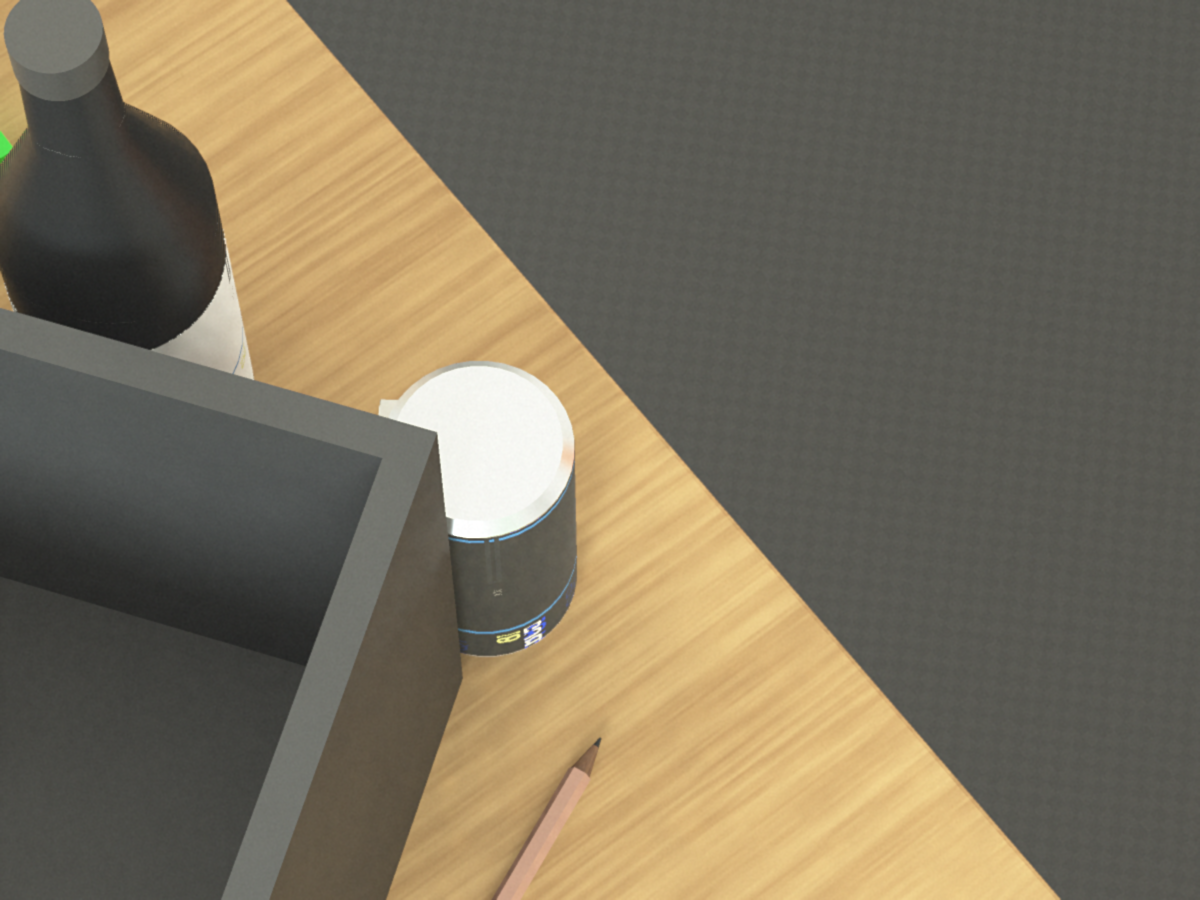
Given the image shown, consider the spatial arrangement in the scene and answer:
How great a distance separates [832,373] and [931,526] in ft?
0.41

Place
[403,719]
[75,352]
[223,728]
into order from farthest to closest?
[223,728] → [403,719] → [75,352]

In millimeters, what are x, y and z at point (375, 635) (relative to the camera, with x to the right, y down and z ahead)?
(-70, 57, 1150)

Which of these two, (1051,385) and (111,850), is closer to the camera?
(111,850)

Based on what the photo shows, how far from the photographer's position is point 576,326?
8.015 ft

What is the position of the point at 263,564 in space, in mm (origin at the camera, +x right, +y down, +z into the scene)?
(-115, 39, 1274)

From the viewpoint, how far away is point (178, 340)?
49.28 inches

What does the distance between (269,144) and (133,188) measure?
26.5 cm

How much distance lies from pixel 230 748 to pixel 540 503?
0.558 feet

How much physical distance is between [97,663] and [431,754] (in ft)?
0.42

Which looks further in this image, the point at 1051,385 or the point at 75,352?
the point at 1051,385

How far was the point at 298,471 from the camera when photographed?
1.19m

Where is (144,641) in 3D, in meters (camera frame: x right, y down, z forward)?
(-0.167, 0.070, 1.362)

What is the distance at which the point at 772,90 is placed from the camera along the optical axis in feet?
8.25

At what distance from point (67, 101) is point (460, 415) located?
0.20 metres

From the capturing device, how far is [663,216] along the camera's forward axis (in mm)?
2476

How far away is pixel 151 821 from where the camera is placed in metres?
1.33

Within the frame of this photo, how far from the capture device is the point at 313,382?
4.618ft

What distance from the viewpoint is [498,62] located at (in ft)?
8.28

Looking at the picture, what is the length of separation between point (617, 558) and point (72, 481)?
0.731 feet

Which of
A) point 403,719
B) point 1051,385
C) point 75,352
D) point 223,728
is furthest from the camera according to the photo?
point 1051,385

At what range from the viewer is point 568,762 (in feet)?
4.42
